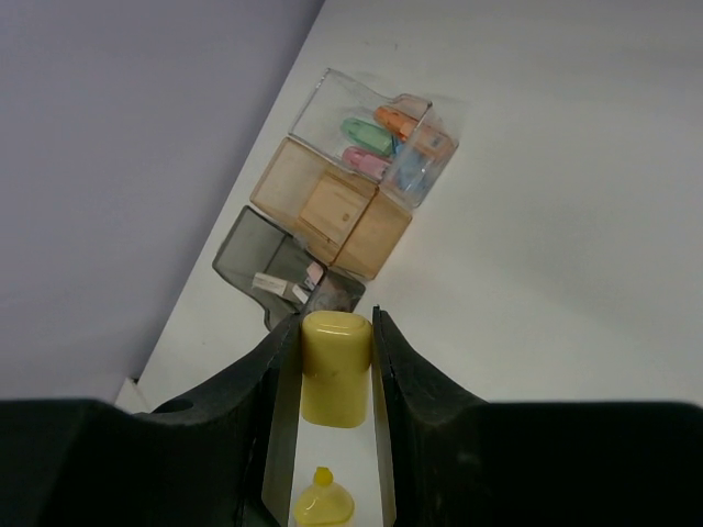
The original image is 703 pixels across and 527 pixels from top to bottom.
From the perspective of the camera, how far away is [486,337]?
334 mm

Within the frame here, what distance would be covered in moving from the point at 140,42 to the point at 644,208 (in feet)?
1.78

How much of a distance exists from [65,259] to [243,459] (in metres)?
0.58

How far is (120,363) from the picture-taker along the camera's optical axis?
0.64m

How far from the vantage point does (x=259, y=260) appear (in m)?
0.51

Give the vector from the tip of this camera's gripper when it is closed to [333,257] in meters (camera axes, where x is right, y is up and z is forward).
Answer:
(-0.012, 0.027, 0.220)

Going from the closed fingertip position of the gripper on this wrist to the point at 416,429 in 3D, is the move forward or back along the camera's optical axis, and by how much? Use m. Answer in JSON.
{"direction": "back", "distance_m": 0.101}

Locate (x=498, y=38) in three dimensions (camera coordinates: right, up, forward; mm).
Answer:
(138, 217, 411)

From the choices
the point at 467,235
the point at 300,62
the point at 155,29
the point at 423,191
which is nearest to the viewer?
the point at 467,235

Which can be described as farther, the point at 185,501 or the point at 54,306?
the point at 54,306

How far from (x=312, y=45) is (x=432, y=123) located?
329 mm

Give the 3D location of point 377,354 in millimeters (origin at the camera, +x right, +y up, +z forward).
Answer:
(6, -21, 107)

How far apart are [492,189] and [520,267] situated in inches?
2.95

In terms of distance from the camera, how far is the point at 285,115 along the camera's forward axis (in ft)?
1.94

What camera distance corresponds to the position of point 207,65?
0.56 m

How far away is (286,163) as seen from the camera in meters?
0.48

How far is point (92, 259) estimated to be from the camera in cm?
55.8

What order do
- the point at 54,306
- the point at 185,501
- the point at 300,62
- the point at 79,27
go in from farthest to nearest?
the point at 300,62 → the point at 54,306 → the point at 79,27 → the point at 185,501

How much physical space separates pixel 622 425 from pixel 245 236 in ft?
1.56

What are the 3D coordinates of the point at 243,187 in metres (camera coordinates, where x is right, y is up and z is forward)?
(-0.154, 0.111, 0.604)

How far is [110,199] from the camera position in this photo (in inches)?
21.45

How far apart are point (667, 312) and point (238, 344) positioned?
416mm

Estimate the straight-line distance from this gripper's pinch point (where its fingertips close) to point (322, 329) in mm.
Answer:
14

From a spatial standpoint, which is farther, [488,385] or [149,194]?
[149,194]

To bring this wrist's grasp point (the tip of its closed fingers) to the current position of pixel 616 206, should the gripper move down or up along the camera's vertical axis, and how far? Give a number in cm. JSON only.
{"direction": "up", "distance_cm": 6.1}

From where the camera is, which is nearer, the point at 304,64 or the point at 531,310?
the point at 531,310

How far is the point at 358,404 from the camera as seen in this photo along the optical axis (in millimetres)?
143
